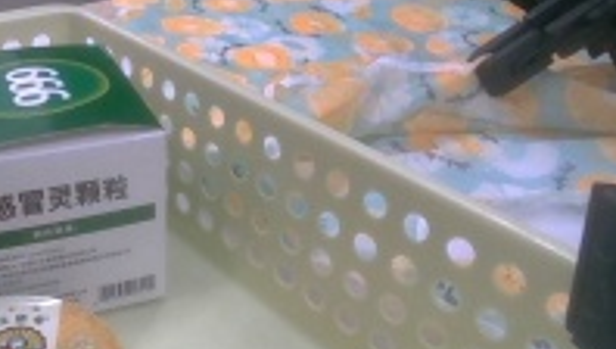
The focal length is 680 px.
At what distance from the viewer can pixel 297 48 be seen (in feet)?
1.655

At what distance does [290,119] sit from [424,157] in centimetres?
16.9

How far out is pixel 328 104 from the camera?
39.3cm

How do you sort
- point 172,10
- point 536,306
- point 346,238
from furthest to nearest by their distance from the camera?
point 172,10 > point 346,238 > point 536,306

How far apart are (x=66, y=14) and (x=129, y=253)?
5.22 inches

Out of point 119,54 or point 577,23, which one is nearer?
point 119,54

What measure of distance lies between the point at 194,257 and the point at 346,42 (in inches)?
11.24

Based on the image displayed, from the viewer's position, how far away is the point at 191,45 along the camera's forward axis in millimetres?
479

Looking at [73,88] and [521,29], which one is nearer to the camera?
[73,88]

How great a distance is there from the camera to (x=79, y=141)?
0.689 ft

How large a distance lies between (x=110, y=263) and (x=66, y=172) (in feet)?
0.140

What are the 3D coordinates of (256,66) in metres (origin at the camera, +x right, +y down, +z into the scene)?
(-0.036, -0.074, 0.464)

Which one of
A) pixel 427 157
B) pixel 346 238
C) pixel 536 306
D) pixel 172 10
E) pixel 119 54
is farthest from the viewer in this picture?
pixel 172 10

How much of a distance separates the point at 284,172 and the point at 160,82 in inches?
2.90

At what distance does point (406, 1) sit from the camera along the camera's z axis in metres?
0.613

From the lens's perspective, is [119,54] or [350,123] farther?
[350,123]

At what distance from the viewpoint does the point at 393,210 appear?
8.40 inches

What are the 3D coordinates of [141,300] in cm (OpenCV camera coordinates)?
(-6.4, 4.9, 25.5)

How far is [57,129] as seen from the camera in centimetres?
21.0

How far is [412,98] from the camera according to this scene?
0.408 meters

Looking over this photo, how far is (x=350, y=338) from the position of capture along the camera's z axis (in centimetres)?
24.0

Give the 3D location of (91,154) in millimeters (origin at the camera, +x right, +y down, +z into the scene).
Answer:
(-71, -7, 213)

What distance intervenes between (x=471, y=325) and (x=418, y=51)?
1.128 ft
